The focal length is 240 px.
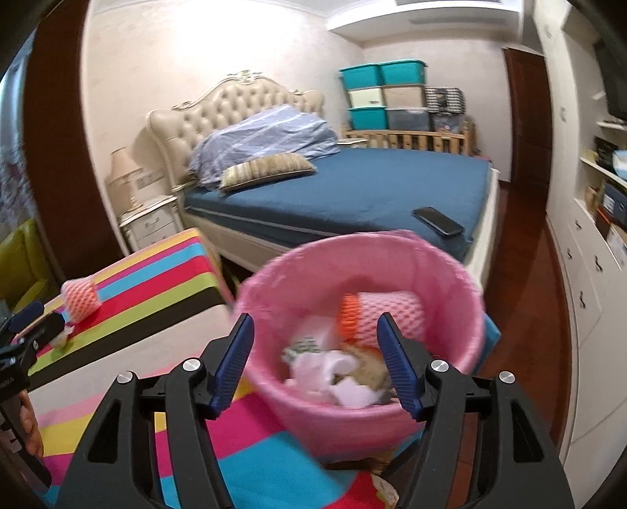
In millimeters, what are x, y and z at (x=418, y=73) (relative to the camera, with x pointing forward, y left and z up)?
(2109, -1251, 2273)

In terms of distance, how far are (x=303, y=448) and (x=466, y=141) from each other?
3.08 metres

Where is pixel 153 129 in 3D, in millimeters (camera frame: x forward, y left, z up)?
(1390, 1292, 1026)

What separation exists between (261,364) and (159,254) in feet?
1.22

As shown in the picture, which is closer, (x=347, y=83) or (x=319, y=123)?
(x=319, y=123)

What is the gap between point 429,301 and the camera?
257 millimetres

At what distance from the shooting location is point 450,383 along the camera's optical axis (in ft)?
0.20

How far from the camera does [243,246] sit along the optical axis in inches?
50.35

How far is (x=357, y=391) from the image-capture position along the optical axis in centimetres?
21.6

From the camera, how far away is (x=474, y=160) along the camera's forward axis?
142.3 cm

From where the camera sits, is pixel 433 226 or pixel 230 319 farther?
pixel 433 226

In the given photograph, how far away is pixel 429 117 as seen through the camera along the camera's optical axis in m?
2.37

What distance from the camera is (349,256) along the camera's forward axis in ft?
1.05

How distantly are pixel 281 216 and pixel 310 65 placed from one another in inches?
109.43

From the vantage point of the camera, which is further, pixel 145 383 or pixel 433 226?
pixel 433 226

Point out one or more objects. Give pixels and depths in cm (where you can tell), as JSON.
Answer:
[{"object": "orange-pink foam net", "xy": [371, 314]}, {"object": "blue bed", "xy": [353, 188], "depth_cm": 100.4}, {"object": "black phone", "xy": [437, 221], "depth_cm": 62.0}, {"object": "pink-lined trash bin", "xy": [451, 266], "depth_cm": 22.3}]

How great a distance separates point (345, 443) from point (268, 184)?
1.32 metres

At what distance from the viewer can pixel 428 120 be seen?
238.5cm
